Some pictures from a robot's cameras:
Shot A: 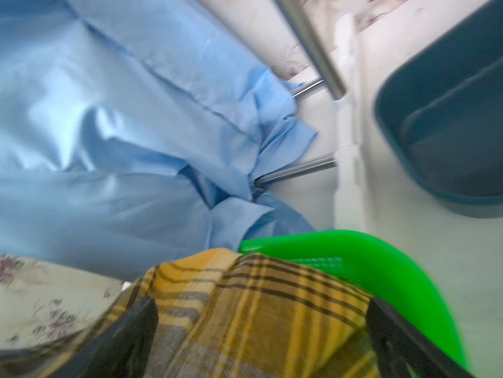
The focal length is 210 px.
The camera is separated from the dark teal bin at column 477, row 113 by 209 millimeters.
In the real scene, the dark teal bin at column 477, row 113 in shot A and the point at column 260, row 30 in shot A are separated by 404 millimeters, point to point.
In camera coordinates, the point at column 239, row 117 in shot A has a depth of 396 millimeters.
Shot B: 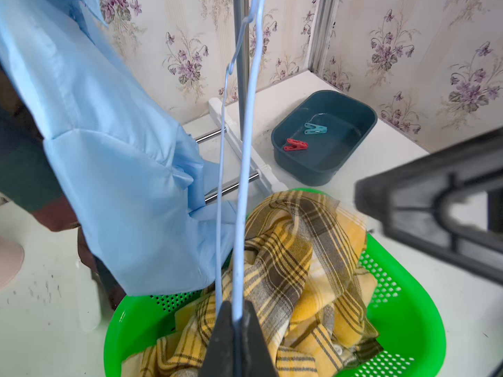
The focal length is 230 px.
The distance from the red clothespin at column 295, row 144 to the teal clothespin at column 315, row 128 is 83 millimeters.
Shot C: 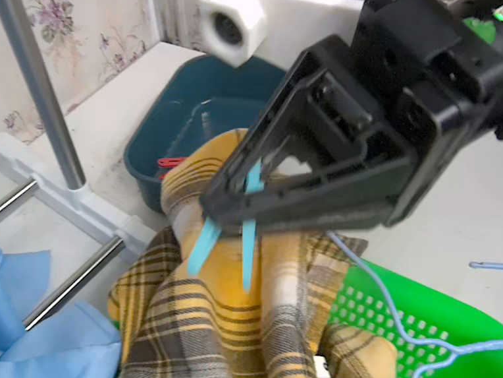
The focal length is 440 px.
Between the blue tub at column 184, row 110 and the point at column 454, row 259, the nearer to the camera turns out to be the point at column 454, row 259.
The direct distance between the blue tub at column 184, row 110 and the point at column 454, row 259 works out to 365 millimeters.
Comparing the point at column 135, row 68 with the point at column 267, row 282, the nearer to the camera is the point at column 267, row 282.
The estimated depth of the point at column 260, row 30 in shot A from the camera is 450 millimeters.
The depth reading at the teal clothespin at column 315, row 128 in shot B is 604 millimeters.
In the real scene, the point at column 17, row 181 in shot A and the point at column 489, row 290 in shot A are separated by 405 millimeters, point to point.
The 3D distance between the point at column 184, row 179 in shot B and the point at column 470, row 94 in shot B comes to 628 millimeters.
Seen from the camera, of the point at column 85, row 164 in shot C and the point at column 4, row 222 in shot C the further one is the point at column 85, row 164 in shot C.
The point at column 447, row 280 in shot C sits 450 millimeters from the camera.
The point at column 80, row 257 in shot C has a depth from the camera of 468 millimeters.
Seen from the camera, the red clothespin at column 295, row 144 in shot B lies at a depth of 566 millimeters.
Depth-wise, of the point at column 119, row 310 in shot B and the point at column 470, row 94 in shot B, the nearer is the point at column 119, row 310 in shot B.
